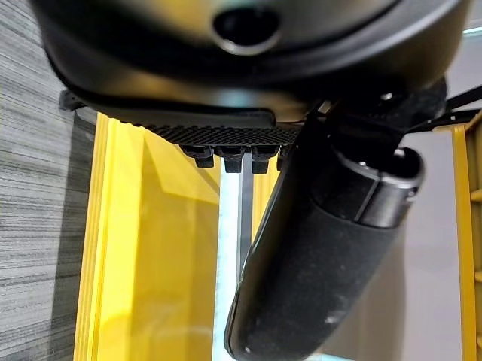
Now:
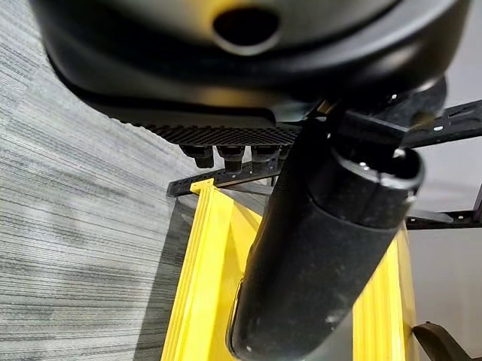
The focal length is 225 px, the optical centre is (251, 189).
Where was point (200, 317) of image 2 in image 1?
[119, 234]
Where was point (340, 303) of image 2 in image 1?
on the gripper
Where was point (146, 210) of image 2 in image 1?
[35, 127]
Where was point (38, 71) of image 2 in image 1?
out of view
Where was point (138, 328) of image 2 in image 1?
[53, 256]
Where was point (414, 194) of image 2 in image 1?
on the gripper
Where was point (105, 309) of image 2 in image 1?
[4, 239]
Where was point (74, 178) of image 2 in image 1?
out of view
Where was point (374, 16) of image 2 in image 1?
on the gripper
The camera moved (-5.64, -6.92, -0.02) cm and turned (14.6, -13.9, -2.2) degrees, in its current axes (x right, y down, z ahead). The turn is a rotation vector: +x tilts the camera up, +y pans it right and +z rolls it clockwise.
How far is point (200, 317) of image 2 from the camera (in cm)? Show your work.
Match in image 1: (119, 234)
Lens distortion: small
Corrected for the turn = (119, 234) rotated by (-14.6, 13.9, 2.2) degrees = (175, 286)
Disparity in y = 286 - 317 = -31 px
Pixels from centre = 286 - 189 = 97 px
Depth = (focal length * move down - pixels from centre * move ahead) / disparity = (225 * (-6.92) - 97 * (-0.02)) / (-31) = (-1557 - (-1.94)) / (-31) = -1555.06 / (-31) = 50.2 cm
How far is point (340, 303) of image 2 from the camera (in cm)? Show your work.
Match in image 1: it moves with the camera, so can't triangulate
Estimated depth ≈ 7.6 cm
